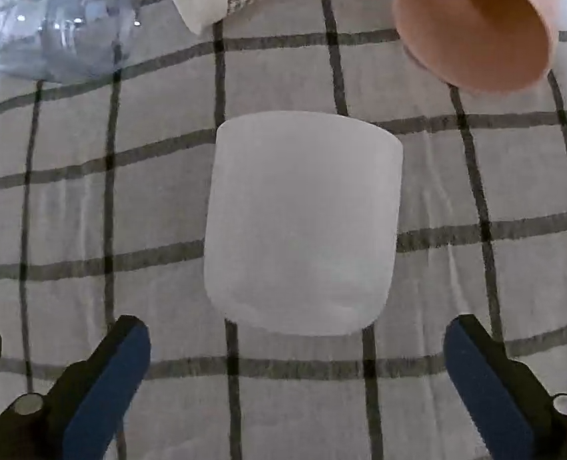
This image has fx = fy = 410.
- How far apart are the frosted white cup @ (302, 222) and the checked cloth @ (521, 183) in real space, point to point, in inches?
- 4.7 in
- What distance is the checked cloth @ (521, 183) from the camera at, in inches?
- 6.6 in
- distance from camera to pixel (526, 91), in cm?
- 17.6 cm
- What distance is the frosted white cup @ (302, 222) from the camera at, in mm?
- 117 mm
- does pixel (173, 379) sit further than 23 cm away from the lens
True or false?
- false
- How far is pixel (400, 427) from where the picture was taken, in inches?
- 6.2 in
